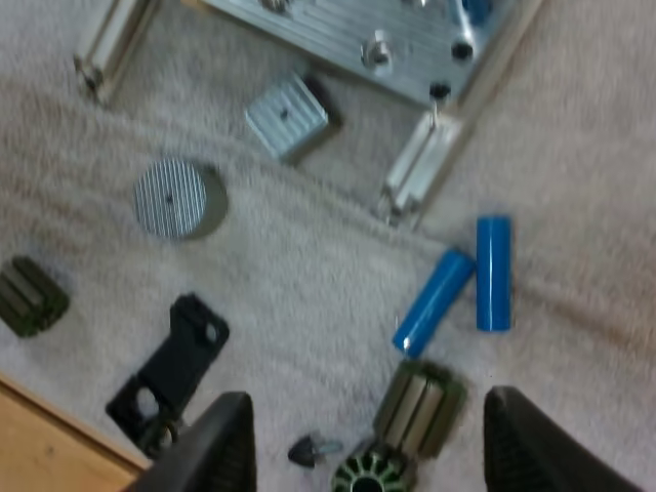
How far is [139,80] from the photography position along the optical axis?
41.7cm

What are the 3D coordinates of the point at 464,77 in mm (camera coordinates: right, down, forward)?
(62, -86, 302)

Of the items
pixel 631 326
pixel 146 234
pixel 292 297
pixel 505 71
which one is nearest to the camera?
pixel 631 326

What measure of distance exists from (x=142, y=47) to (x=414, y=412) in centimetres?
29.2

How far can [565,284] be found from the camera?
1.116ft

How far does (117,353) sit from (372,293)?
17.8 cm

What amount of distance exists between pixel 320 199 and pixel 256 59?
0.099 meters

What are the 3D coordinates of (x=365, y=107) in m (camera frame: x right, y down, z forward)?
(0.018, -0.090, 0.375)

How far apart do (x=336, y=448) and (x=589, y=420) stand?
0.142 meters

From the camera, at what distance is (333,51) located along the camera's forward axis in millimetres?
321

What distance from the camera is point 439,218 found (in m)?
0.360

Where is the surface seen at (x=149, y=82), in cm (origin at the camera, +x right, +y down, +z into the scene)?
(-12.3, -11.5, 41.6)

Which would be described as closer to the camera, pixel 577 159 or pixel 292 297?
pixel 577 159

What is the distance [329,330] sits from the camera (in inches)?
14.82

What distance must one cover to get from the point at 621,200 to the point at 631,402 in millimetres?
106

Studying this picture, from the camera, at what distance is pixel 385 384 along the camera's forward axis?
36.6cm

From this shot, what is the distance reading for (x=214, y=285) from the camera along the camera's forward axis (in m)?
0.398

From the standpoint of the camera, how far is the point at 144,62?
41.7cm

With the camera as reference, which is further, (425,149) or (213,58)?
(213,58)

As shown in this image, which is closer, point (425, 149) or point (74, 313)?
point (425, 149)

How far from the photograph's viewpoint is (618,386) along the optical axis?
1.087ft

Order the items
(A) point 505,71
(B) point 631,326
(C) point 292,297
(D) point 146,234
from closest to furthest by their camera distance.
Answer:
(B) point 631,326, (A) point 505,71, (C) point 292,297, (D) point 146,234

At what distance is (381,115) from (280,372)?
168 mm
